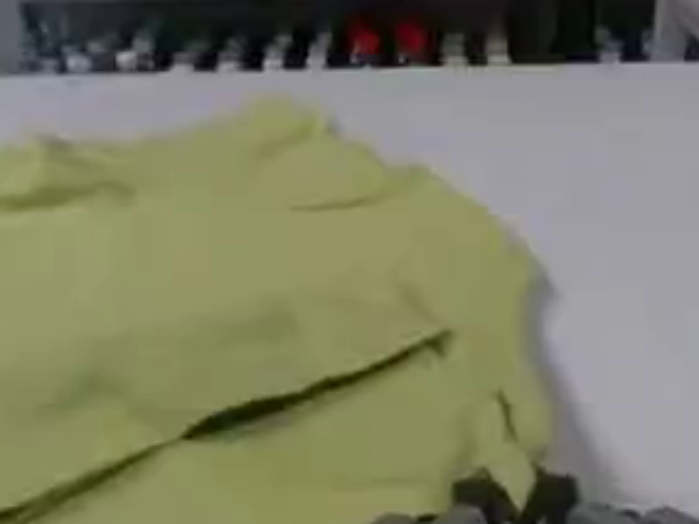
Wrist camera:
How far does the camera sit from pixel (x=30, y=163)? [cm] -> It's about 45.1 cm away.
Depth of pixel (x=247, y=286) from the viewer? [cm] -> About 34.7 cm.
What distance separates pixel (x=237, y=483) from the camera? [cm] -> About 24.8 cm.
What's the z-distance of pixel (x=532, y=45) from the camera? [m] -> Somewhere near 1.276 m.
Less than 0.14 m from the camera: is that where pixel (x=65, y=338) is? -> no
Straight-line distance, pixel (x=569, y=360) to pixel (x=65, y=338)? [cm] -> Somewhere around 18.9 cm.
